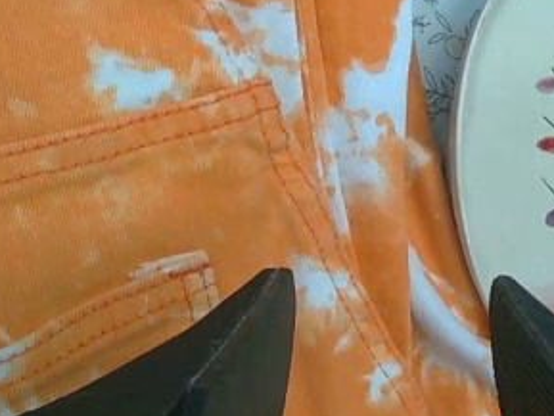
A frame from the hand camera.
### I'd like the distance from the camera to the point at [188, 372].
Roughly 96 mm

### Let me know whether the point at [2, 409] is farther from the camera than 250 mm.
No

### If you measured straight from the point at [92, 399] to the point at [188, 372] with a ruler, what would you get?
Roughly 12 mm

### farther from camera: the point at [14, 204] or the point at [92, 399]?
The point at [14, 204]

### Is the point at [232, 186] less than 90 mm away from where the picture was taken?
No

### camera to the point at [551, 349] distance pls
Roughly 97 mm

